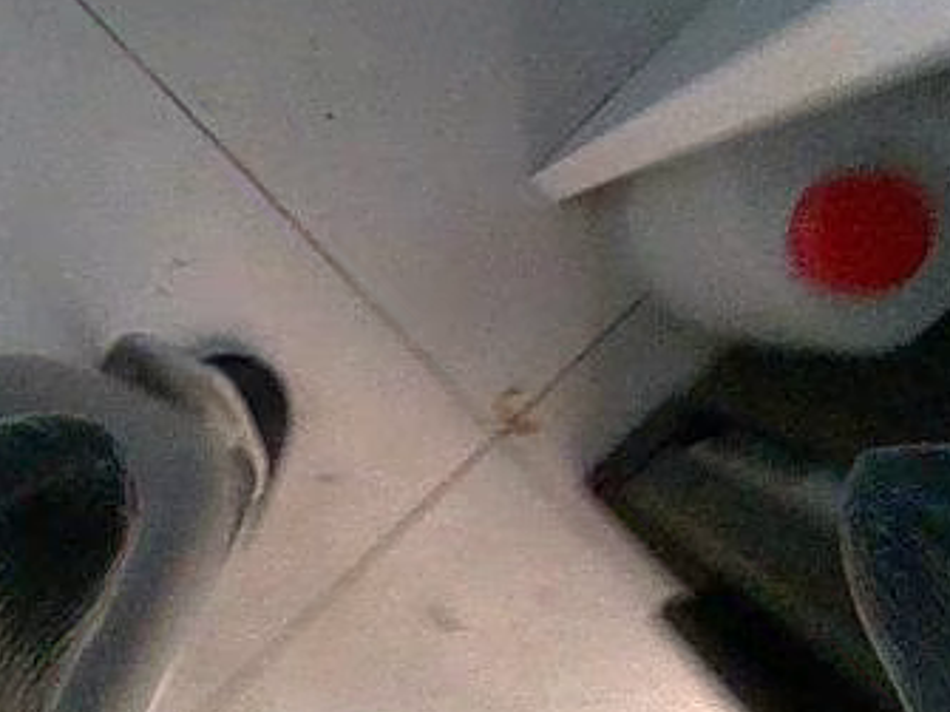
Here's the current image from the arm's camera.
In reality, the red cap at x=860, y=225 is 0.05 m wide.
